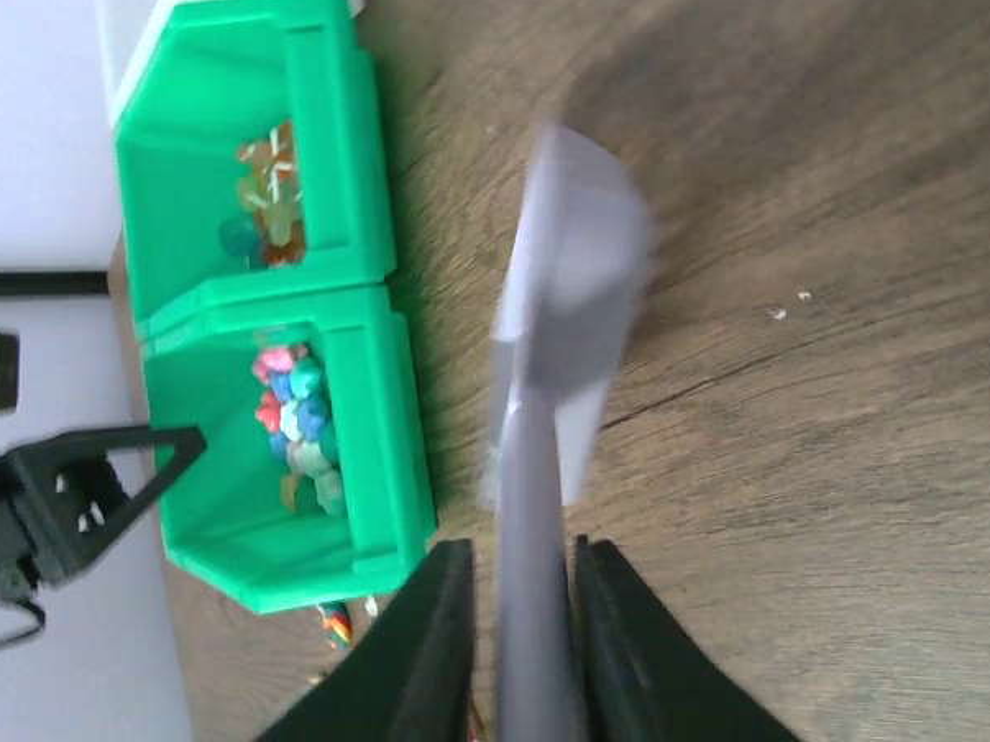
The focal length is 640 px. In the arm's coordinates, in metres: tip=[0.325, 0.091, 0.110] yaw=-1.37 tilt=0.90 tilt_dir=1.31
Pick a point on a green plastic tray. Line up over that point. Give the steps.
Green plastic tray: pixel (229, 529)
Going straight down, the gripper lands at: (815, 464)
Offset right in the image: about -0.300 m
Offset up in the image: about -0.089 m
Image right, in the arm's axes = (cos(yaw), sin(yaw)) = (cos(-1.37), sin(-1.37)) = (0.199, -0.980)
Image up, in the arm's axes = (-sin(yaw), cos(yaw)) = (0.980, 0.199)
Move = offset right * image right + offset up * image up = -0.300 * (0.199, -0.980) + (-0.089) * (0.980, 0.199) = (-0.147, 0.276) m
New position = tip + move = (0.325, 0.091) + (-0.147, 0.276) = (0.178, 0.367) m
Length of the move = sqrt((-0.147)^2 + 0.276^2) = 0.313 m
Lined up to begin with (within 0.02 m)? 0.313 >= 0.02, so no
